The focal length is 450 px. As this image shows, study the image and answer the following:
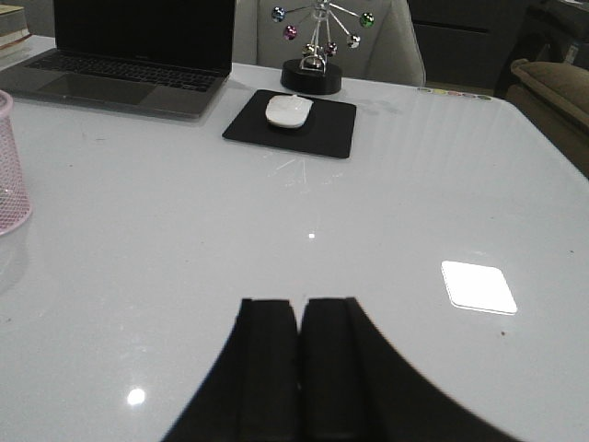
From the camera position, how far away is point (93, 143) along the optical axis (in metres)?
0.524

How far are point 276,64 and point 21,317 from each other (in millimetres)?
830

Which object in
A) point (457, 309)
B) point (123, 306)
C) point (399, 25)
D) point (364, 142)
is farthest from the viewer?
point (399, 25)

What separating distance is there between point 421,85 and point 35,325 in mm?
801

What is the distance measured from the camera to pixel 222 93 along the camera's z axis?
2.338 feet

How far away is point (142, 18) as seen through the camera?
0.754m

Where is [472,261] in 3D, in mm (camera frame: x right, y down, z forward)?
(164, 47, 412)

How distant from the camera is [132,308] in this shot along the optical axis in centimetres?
31.9

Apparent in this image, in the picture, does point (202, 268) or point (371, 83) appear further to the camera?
point (371, 83)

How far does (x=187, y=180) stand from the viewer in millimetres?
475

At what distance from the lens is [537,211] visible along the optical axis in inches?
19.96

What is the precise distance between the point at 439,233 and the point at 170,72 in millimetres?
512

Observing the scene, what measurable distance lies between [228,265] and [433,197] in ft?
0.846

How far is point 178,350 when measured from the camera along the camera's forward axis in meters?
0.294

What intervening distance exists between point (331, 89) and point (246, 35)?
1.005 feet

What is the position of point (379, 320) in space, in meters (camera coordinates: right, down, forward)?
(0.065, 0.082, 0.337)

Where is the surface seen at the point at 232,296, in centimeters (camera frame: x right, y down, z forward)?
(-4.5, 6.5, 34.0)

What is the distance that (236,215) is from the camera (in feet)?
1.419

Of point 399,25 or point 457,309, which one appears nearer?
point 457,309

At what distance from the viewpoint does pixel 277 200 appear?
0.464m

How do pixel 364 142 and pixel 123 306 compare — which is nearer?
pixel 123 306

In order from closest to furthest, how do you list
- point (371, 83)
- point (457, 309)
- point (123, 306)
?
point (123, 306) < point (457, 309) < point (371, 83)

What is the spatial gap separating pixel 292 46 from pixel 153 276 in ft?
2.547
